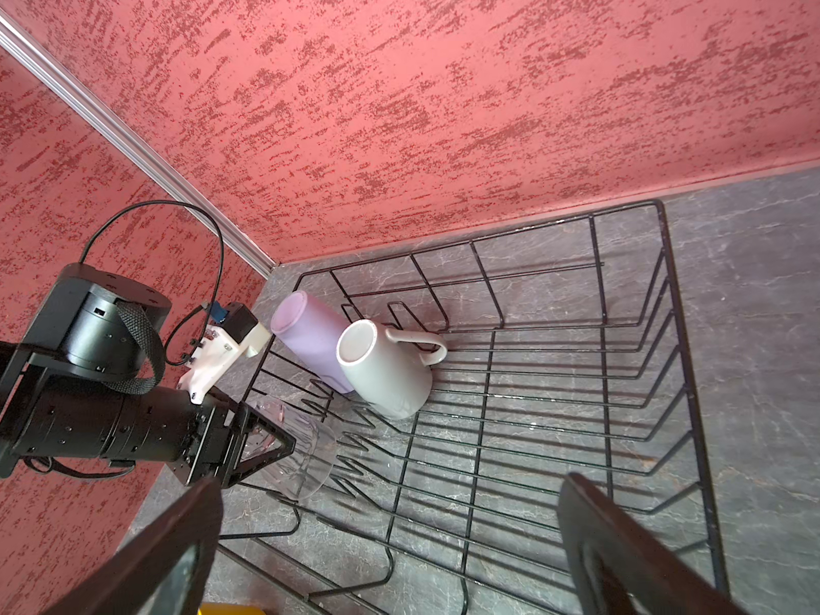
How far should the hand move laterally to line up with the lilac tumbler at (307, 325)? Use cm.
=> 9.5 to the left
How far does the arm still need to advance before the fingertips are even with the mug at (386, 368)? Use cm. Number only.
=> 22.9
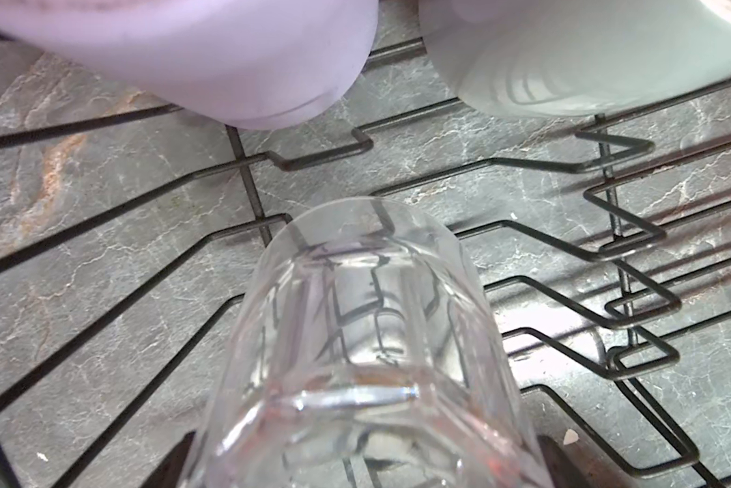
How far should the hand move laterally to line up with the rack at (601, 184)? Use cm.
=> 11.7 to the right
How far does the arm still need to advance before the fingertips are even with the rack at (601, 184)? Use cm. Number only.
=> 14.2
